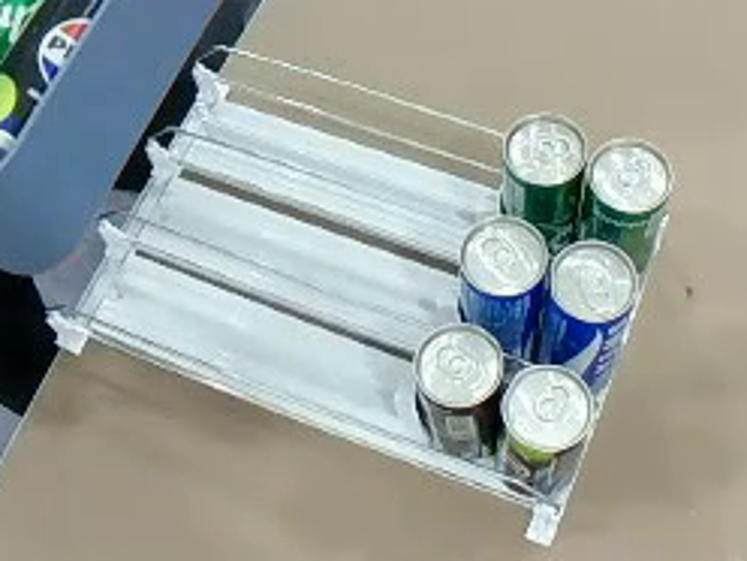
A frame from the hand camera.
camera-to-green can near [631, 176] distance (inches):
25.2
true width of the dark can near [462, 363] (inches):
1.8
